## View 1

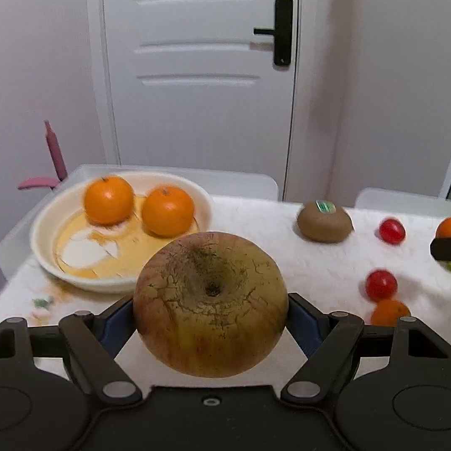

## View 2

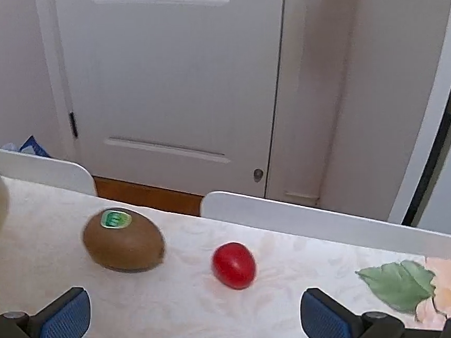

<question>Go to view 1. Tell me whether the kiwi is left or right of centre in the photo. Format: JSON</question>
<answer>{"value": "right"}</answer>
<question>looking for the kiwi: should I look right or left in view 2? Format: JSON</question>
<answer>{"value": "left"}</answer>
